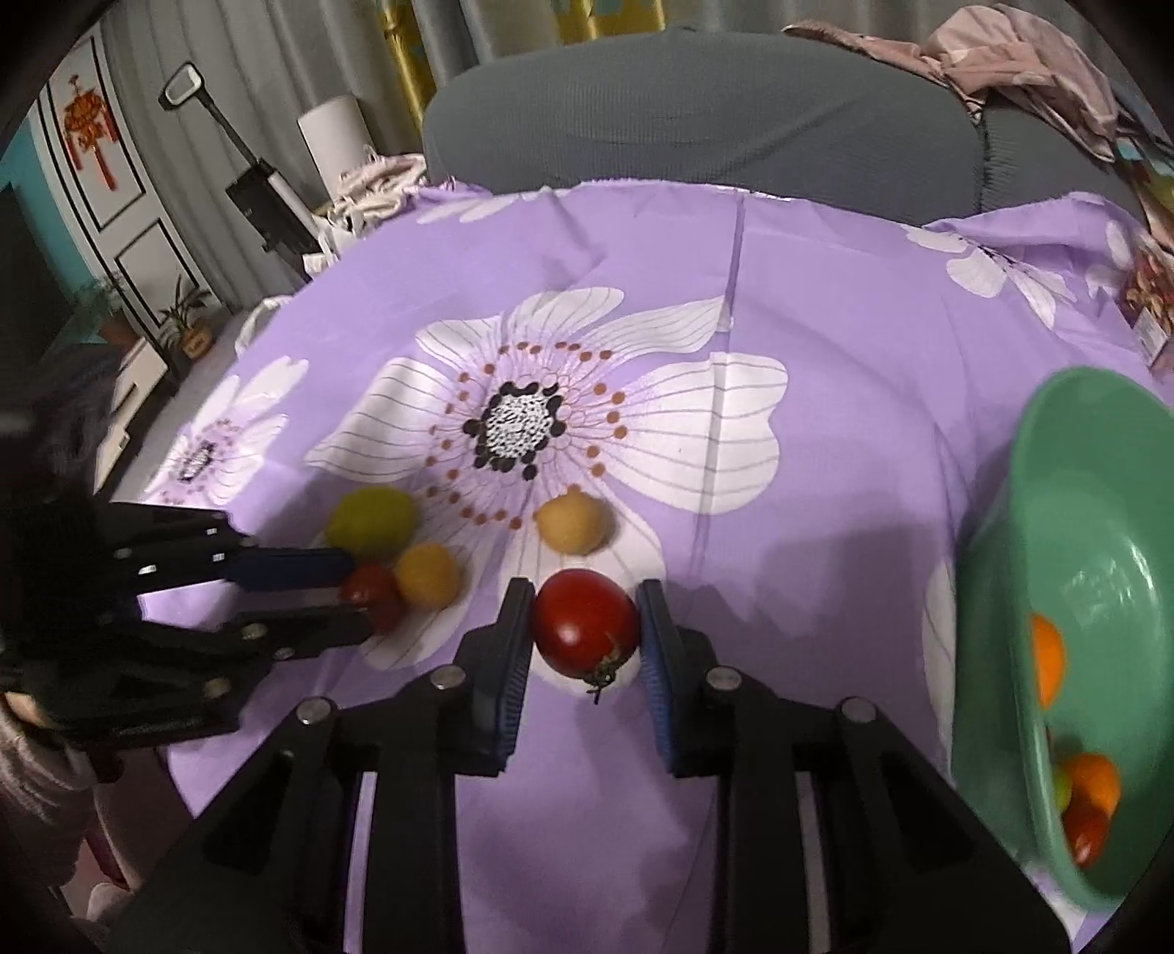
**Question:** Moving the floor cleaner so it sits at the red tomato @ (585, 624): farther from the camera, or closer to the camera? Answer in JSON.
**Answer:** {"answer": "closer"}

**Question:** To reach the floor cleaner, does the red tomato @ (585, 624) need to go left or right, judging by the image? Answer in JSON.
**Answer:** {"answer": "left"}

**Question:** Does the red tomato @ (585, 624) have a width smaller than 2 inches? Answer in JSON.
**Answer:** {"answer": true}

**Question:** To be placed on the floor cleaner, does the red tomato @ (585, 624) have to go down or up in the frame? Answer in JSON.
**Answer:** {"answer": "up"}

